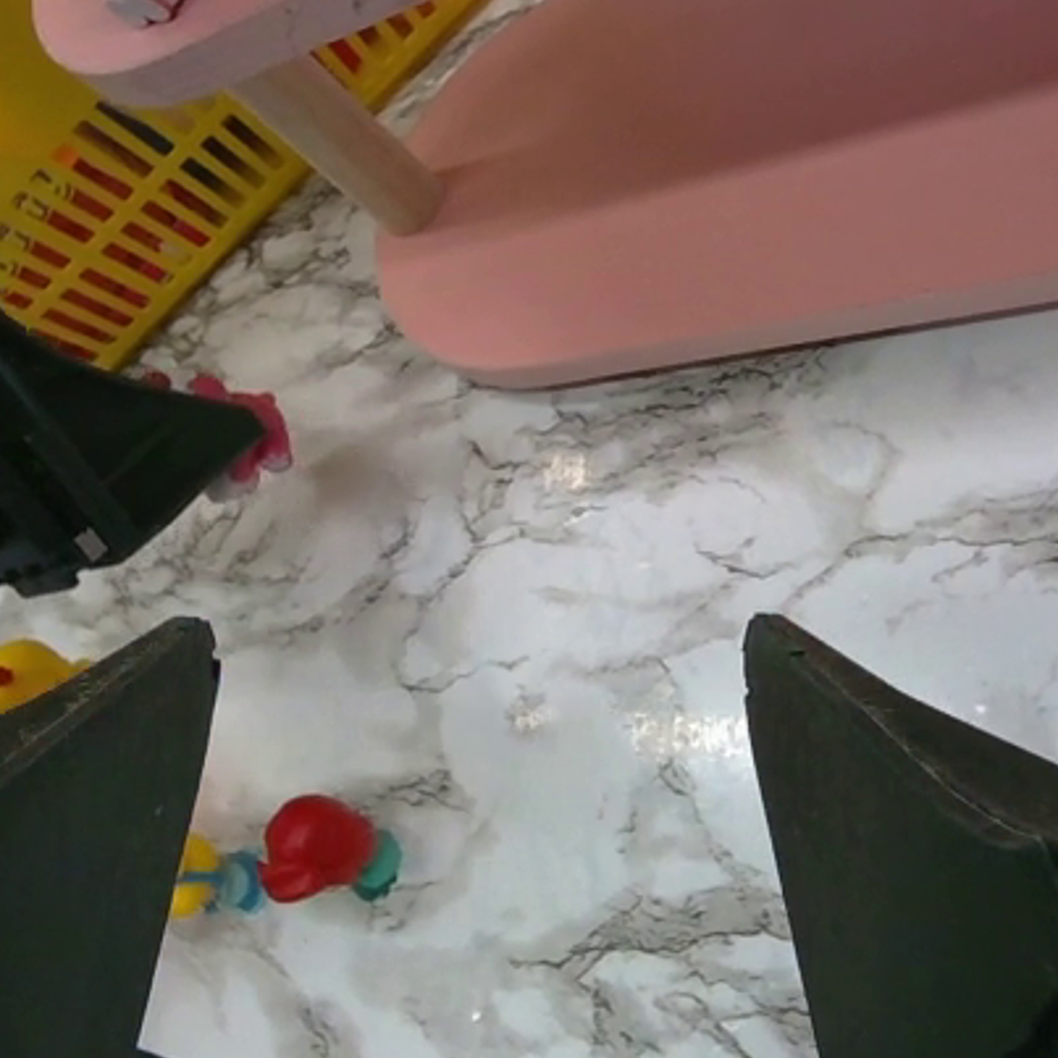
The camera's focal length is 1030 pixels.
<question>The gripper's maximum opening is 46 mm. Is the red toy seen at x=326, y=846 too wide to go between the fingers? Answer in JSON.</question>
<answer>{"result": false}</answer>
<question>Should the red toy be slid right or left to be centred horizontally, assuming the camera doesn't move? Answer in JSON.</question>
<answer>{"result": "right"}</answer>
